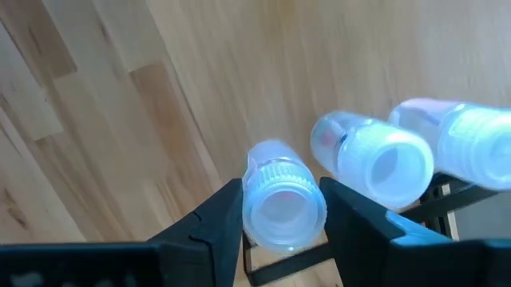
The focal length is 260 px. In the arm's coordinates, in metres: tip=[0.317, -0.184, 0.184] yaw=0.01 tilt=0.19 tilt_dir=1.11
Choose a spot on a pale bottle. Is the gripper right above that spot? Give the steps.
Pale bottle: at (283, 209)
Going straight down, the gripper lands at: (285, 187)
Gap right in the picture ≈ -0.003 m
Gap up in the picture ≈ -0.003 m
Picture right, in the arm's axes = (cos(yaw), sin(yaw)) = (cos(0.01), sin(0.01)) = (1.000, 0.010)
Picture up, in the arm's axes = (-sin(yaw), cos(yaw)) = (-0.010, 1.000)
Move = gap right × picture right + gap up × picture up = -0.003 × (1.000, 0.010) + (-0.003) × (-0.010, 1.000) = (-0.003, -0.003) m
Goal = tip + move = (0.317, -0.184) + (-0.003, -0.003) = (0.314, -0.187) m
Length of the move = √((-0.003)² + (-0.003)²) = 0.004 m
Lined up (within 0.02 m)? 0.004 < 0.02, so yes
